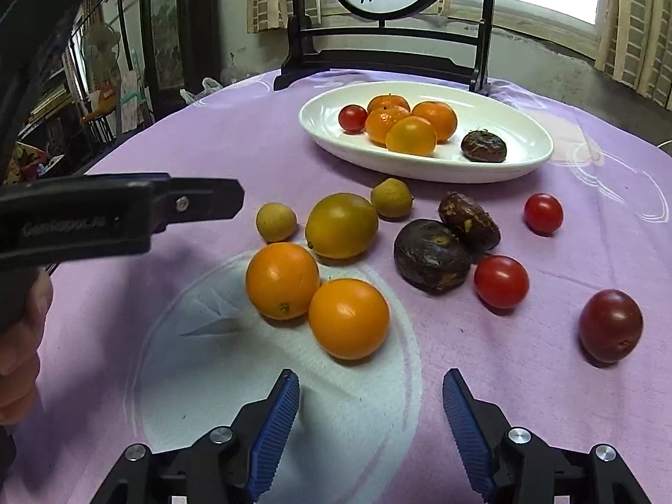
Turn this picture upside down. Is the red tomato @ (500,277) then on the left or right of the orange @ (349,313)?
left
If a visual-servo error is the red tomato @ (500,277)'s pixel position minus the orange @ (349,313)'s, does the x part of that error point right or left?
right
